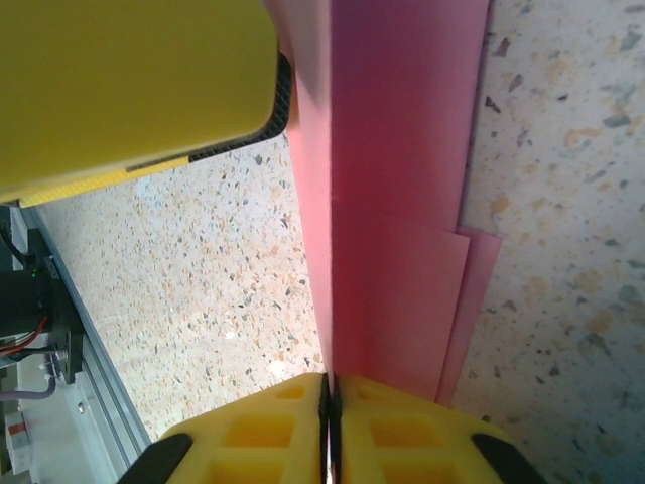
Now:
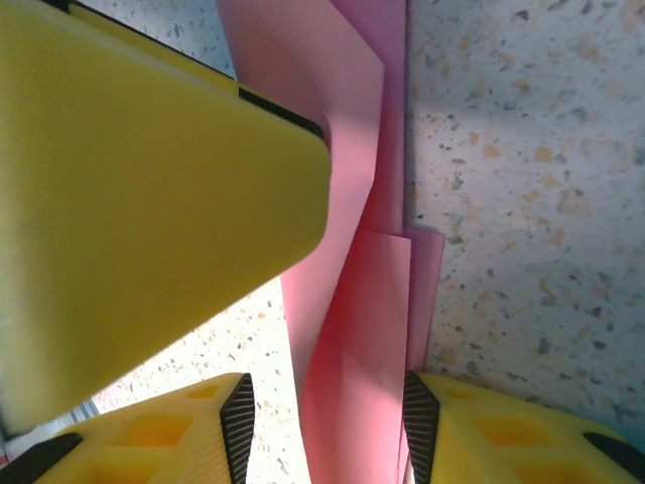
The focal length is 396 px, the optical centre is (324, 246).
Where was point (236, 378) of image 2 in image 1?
on the gripper
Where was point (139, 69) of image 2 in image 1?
out of view
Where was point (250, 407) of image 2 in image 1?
on the gripper
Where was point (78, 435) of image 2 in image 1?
on the gripper
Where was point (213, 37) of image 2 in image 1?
out of view
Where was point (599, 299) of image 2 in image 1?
out of view
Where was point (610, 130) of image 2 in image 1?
out of view
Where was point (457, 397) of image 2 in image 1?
on the gripper
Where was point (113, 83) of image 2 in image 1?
out of view
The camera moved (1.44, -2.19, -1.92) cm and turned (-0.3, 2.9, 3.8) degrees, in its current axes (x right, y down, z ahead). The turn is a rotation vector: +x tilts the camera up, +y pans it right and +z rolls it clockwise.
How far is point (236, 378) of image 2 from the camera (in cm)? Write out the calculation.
In image 1: it moves with the camera, so can't triangulate
Depth by eye ~ 8.4 cm
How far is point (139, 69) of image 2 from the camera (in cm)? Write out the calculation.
In image 1: out of view, so can't triangulate
Depth by eye ~ 3.2 cm
